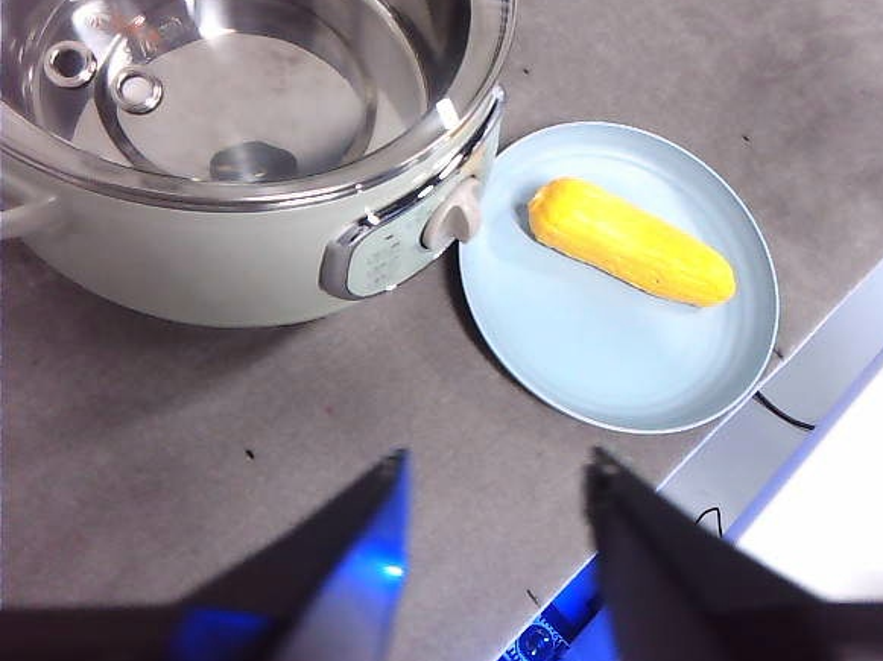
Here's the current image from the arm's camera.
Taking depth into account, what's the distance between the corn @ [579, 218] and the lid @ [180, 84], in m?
The segment joining the corn @ [579, 218] and the lid @ [180, 84] has a length of 0.23 m.
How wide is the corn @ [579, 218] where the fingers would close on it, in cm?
To fit around the corn @ [579, 218], the fingers should spread 4 cm.
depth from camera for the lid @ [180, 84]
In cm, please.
From the viewpoint of this photo, the lid @ [180, 84] is 37 cm away.
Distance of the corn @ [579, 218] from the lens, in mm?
Measured from the camera, the corn @ [579, 218] is 391 mm away.
